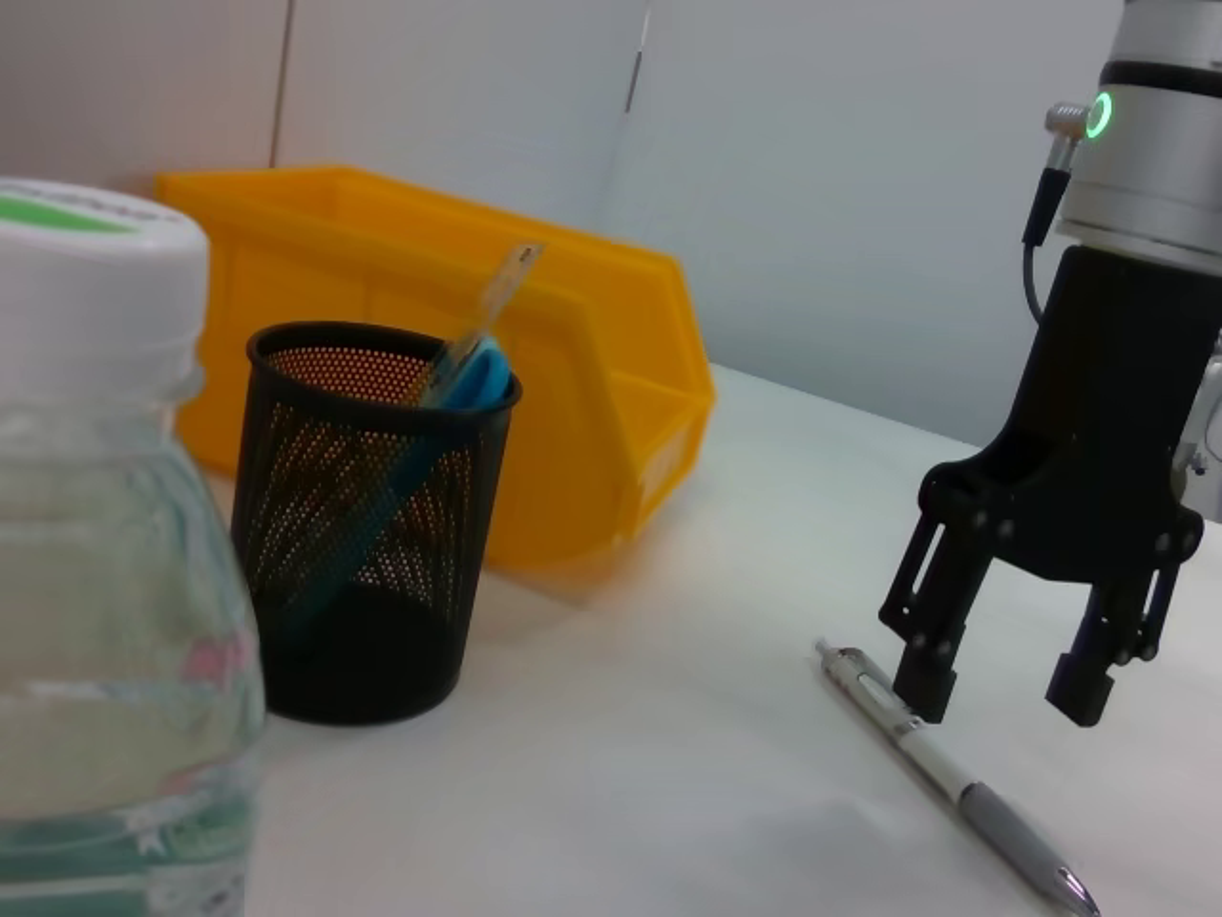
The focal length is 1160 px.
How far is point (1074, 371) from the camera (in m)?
0.31
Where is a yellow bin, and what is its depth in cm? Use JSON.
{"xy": [312, 243], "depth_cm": 45.2}
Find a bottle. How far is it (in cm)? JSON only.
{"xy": [128, 650], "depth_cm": 13.7}
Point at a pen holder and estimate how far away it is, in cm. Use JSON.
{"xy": [337, 444], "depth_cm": 32.1}
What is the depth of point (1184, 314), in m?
0.30
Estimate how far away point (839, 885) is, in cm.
33.6
